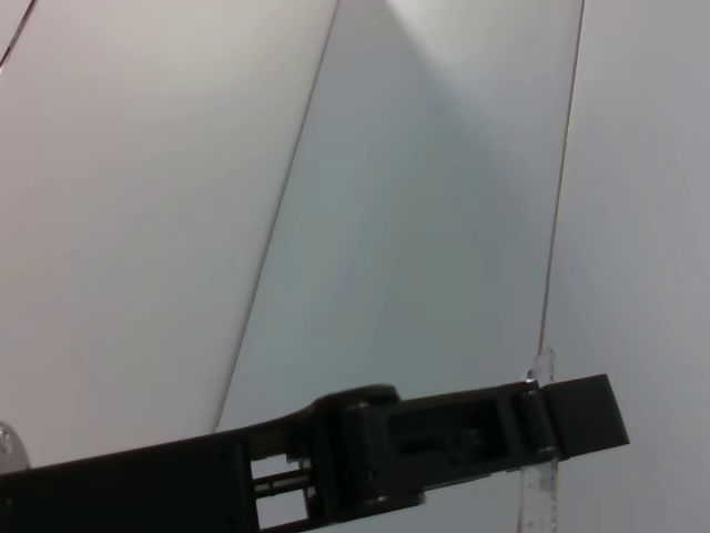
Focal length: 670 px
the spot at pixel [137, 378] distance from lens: 75.6 centimeters
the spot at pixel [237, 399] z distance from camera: 80.9 centimeters
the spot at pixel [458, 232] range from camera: 66.3 centimeters
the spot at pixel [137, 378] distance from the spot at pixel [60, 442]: 10.1 centimeters
